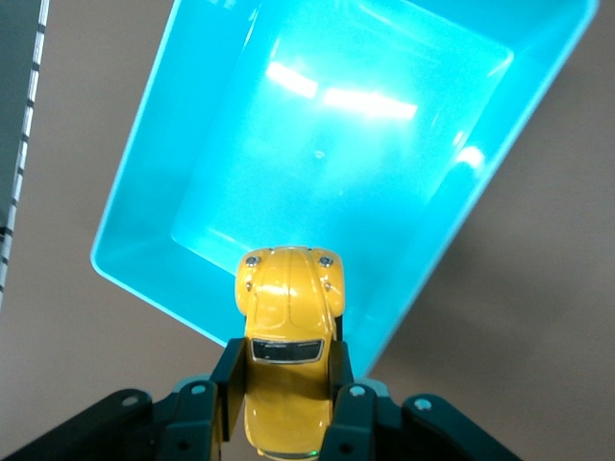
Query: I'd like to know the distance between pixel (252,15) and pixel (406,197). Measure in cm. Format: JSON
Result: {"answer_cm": 22.0}
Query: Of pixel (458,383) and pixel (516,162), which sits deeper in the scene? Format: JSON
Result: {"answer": "pixel (458,383)"}
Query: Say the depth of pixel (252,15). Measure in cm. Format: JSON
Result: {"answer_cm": 34.0}
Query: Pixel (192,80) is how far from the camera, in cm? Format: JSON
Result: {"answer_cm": 31.2}
